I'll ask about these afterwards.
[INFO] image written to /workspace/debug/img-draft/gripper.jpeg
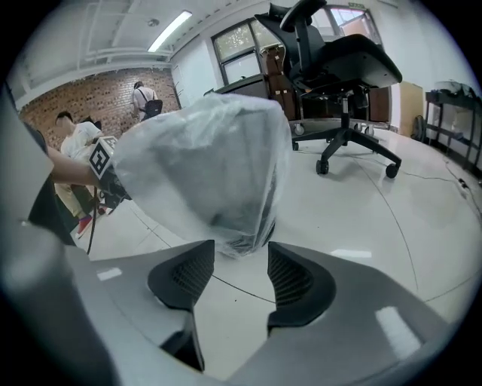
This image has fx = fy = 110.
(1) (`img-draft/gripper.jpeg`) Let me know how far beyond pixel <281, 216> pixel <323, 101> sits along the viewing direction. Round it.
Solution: About 72 centimetres.
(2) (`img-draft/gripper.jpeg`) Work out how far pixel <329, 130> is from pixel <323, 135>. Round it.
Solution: About 5 centimetres.
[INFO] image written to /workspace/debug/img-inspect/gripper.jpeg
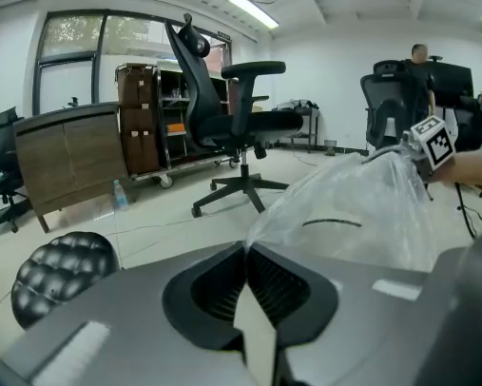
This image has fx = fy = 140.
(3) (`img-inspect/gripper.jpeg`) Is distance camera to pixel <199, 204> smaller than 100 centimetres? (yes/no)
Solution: Yes.
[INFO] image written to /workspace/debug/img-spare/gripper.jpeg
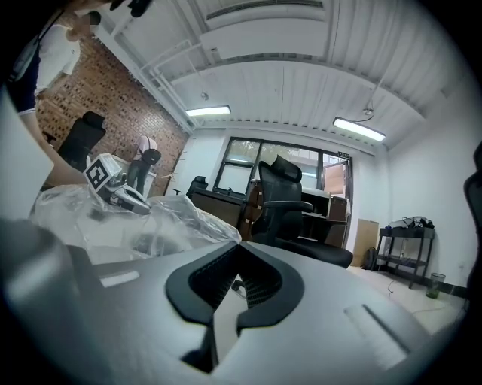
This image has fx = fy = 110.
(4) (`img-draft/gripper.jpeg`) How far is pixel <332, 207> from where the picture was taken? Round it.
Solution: About 29 centimetres.
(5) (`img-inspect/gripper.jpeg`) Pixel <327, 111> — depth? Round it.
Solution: About 223 centimetres.
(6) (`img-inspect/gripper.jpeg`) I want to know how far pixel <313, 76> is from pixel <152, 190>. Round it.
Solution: About 332 centimetres.
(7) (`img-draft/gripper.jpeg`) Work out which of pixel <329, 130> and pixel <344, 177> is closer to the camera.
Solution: Pixel <344, 177>.
